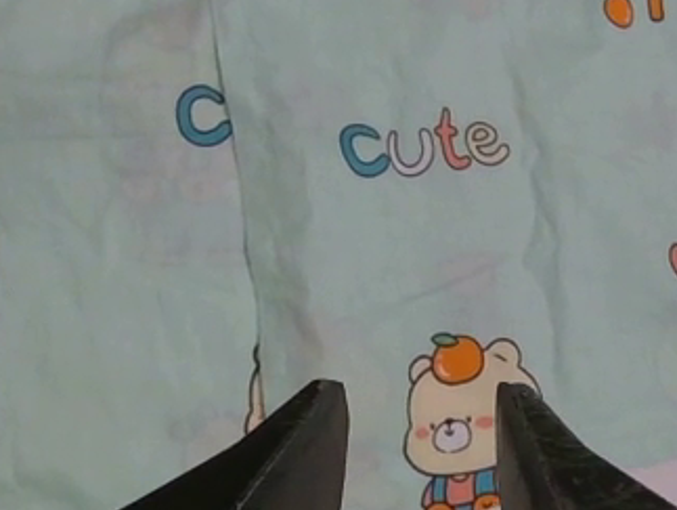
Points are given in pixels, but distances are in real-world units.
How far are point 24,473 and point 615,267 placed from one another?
0.286m

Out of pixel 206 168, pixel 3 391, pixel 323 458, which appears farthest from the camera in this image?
pixel 206 168

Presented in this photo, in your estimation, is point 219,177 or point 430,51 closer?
point 219,177

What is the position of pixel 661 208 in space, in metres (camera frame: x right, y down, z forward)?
(0.171, -0.025, 0.418)

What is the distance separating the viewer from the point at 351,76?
1.277ft

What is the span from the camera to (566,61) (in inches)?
16.38

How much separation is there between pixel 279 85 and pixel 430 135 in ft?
0.241

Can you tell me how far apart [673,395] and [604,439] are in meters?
0.047

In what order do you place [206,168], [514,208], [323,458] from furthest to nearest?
[514,208], [206,168], [323,458]

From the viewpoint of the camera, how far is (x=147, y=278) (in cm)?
35.9

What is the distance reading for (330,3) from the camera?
39.2cm

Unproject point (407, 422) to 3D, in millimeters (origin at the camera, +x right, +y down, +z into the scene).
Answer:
(32, 77, 374)

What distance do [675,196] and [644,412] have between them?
0.116 meters

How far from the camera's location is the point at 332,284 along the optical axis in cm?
37.5

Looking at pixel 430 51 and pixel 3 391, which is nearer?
pixel 3 391

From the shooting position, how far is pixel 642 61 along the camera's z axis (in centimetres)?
42.7

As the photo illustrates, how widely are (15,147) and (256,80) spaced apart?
0.339ft

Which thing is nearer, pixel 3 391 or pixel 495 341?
pixel 3 391

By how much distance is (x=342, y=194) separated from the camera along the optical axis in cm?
38.1

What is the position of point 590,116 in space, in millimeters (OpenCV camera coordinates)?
(130, -72, 415)

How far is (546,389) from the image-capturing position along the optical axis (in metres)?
0.391

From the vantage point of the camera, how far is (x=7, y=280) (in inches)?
13.68

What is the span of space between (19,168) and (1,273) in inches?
1.71
